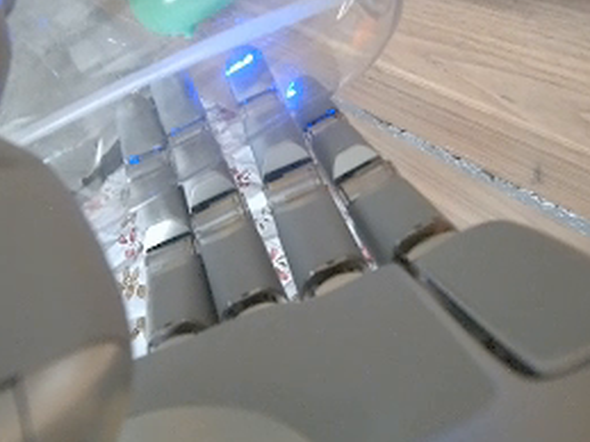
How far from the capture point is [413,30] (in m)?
0.245

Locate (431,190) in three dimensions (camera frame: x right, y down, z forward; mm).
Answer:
(107, -24, 424)

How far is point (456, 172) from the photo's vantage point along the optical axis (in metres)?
0.356

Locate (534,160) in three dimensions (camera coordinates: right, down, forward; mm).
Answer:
(120, -29, 273)

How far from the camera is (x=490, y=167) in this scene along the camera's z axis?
314 mm

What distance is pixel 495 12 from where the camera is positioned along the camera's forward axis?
19.8cm

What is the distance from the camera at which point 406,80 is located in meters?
0.294

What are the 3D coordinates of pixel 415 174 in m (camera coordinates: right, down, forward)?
(0.093, -0.035, 0.415)

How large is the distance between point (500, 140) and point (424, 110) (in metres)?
0.048

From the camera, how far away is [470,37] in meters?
0.221

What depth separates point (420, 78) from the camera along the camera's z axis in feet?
0.918

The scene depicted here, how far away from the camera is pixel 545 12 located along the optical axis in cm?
18.2

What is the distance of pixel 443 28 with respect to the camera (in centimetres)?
22.9
